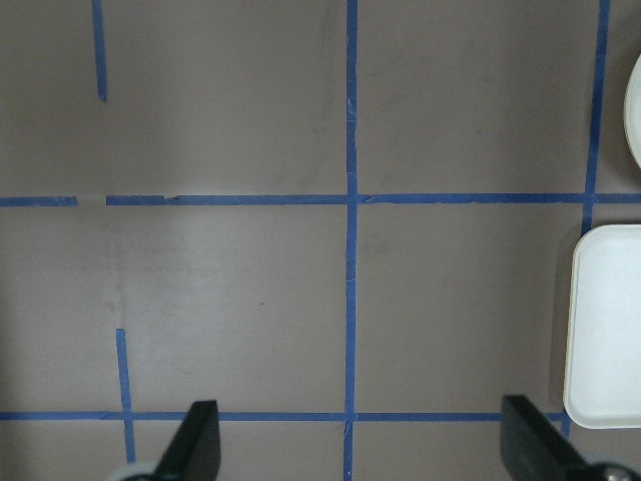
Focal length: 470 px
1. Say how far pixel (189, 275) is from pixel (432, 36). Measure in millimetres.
roughly 338 millimetres
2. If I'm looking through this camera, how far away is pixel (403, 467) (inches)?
It's about 20.6 inches away.
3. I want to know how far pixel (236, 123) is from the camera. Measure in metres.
It's 0.461 metres away.
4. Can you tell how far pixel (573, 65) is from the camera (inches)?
It's about 17.6 inches away.
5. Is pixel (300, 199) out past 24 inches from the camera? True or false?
False
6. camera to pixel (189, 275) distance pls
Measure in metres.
Estimated at 0.488 metres.
